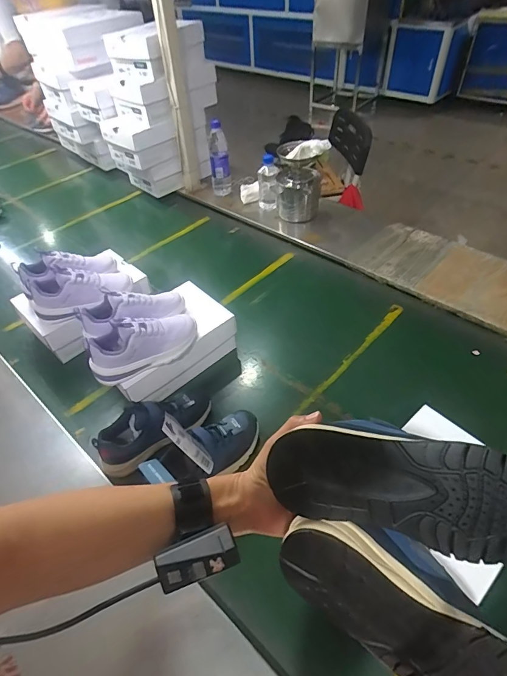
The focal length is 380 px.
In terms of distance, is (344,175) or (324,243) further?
(344,175)

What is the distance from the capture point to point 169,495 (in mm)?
371

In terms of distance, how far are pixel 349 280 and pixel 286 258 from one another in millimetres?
194

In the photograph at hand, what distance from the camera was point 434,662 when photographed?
1.007ft

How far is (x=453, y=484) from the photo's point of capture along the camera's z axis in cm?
29.2

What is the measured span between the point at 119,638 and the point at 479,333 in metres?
0.940

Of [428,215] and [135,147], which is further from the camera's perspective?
[428,215]

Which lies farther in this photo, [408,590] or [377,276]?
[377,276]

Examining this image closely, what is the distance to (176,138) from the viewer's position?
125.1 cm

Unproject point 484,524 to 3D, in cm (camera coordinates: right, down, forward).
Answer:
(17.6, 14.1, 29.0)

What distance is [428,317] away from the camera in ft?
2.940

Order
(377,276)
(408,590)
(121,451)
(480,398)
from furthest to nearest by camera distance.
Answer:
(377,276) > (480,398) > (121,451) > (408,590)

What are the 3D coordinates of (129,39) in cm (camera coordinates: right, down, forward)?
(-34.9, -84.1, 107.8)

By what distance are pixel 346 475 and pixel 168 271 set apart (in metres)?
1.152

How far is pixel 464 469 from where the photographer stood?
0.291 m

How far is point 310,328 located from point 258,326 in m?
0.127

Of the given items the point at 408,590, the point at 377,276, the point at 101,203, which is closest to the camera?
the point at 408,590

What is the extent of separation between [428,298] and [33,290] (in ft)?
2.871

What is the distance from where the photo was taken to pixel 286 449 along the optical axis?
32.1cm

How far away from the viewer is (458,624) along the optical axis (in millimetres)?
291

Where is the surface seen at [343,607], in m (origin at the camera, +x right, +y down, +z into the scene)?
(0.074, 0.223, 0.316)

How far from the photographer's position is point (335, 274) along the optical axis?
1017mm

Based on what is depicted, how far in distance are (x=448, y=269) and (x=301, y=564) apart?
0.872 m
